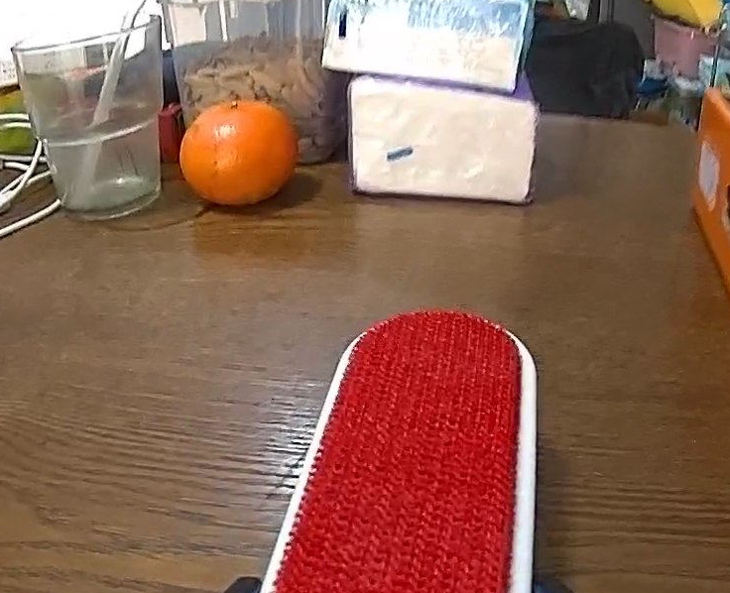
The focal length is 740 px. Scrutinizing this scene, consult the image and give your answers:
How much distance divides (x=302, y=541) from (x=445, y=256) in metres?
0.229

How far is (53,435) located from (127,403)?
3.1cm

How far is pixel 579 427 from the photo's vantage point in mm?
245

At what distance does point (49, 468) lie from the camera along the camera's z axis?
234mm

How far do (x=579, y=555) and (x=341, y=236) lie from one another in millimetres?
217

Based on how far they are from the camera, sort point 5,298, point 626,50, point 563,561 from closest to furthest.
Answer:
1. point 563,561
2. point 5,298
3. point 626,50

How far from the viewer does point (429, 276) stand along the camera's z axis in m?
0.336

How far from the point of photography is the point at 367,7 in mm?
371

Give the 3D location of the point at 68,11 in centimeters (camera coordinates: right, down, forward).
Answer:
(-113.6, -113.4, 257.1)

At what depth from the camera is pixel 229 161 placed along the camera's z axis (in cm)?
38.9

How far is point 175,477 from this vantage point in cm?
22.9

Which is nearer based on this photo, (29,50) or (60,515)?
(60,515)

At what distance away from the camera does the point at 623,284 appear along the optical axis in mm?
330

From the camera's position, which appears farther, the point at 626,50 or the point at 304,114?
the point at 626,50

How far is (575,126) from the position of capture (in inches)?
21.05

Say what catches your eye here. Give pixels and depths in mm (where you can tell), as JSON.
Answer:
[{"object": "red-faced lint brush", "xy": [404, 503], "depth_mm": 148}, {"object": "glass", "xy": [96, 136]}]

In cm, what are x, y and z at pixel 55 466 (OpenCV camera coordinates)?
(-10.7, 5.5, 23.5)

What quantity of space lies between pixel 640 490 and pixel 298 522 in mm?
124
